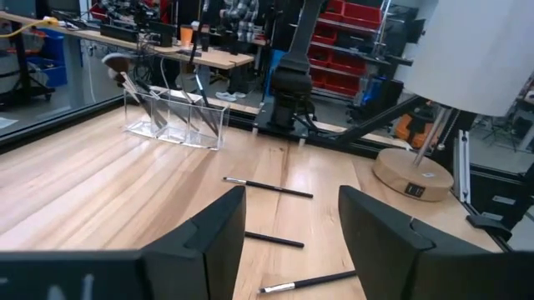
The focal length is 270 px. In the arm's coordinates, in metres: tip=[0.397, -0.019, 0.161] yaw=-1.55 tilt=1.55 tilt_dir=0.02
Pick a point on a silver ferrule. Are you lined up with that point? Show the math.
Silver ferrule: pixel (286, 287)
Going straight down, the gripper lands: below the image
Offset right in the image ≈ 0.040 m
Offset up in the image ≈ 0.100 m
Image right, in the arm's axes = (cos(yaw), sin(yaw)) = (cos(-1.55), sin(-1.55)) = (0.021, -1.000)
Image up, in the arm's axes = (-sin(yaw), cos(yaw)) = (1.000, 0.021)
Move = offset right × image right + offset up × image up = 0.040 × (0.021, -1.000) + 0.100 × (1.000, 0.021) = (0.101, -0.038) m
Goal = tip + move = (0.397, -0.019) + (0.101, -0.038) = (0.498, -0.057) m
Distance to move = √(0.101² + (-0.038)²) = 0.108 m
Lined up (within 0.02 m)? 0.108 ≥ 0.02, so no
